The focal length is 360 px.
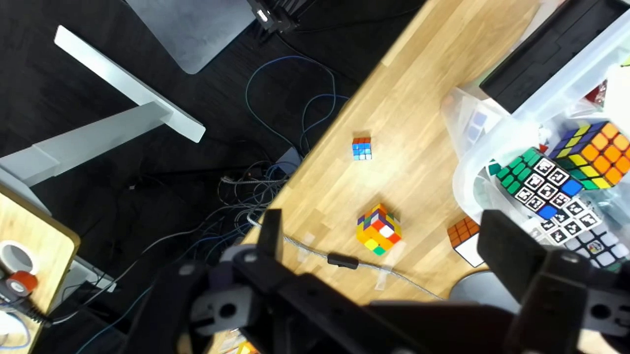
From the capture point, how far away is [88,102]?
1.539 m

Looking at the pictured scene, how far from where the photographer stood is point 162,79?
1435 mm

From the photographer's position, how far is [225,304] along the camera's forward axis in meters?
0.112

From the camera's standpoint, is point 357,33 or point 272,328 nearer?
point 272,328

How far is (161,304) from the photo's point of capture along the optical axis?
0.093m

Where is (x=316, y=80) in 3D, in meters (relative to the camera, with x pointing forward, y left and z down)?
(1.364, -0.004, -0.370)

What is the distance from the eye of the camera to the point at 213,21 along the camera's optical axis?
1.823 feet

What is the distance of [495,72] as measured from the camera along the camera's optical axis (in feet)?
1.117

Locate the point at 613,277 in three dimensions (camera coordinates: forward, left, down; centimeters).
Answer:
(11.3, -9.3, 3.1)

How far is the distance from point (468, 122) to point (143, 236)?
1.703m

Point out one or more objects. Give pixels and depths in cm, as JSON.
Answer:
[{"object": "scrambled multicoloured cube", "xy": [378, 229], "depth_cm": 60.8}, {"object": "small blue-topped cube", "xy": [362, 148], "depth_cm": 59.4}]

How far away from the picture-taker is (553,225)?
0.453 meters

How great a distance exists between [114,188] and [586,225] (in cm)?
176.1

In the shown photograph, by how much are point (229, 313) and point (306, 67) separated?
1315 millimetres

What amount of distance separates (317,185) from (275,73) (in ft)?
2.732

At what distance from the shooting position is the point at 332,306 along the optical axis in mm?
87

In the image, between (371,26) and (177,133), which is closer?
(371,26)

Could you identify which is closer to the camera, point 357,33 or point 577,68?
point 577,68
